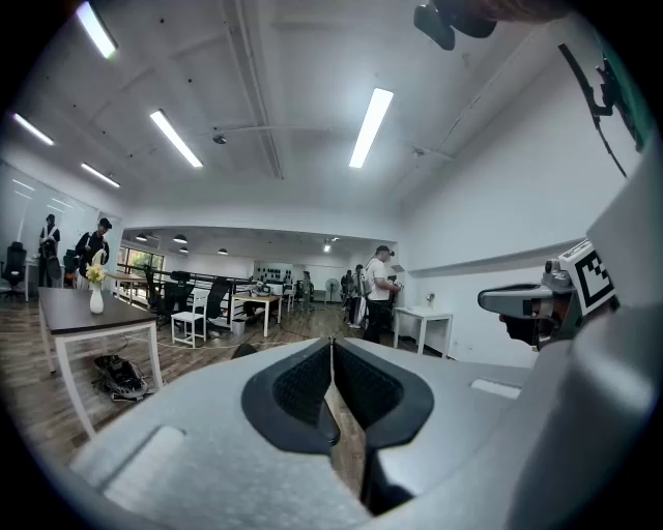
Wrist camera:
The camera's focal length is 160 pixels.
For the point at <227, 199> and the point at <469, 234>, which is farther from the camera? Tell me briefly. Probably the point at <227, 199>.
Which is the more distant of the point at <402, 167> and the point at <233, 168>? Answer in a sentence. It would be the point at <233, 168>.
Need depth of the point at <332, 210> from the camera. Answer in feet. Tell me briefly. Roughly 11.0 feet from the viewpoint.
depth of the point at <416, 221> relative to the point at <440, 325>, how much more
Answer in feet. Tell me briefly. About 2.3 feet further away.
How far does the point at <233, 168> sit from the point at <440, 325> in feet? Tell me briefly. Best guess: 17.8 feet.
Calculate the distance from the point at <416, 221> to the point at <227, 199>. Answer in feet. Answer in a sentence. The distance is about 14.0 feet.
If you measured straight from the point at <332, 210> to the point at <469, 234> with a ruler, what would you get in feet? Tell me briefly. 8.6 feet or so.
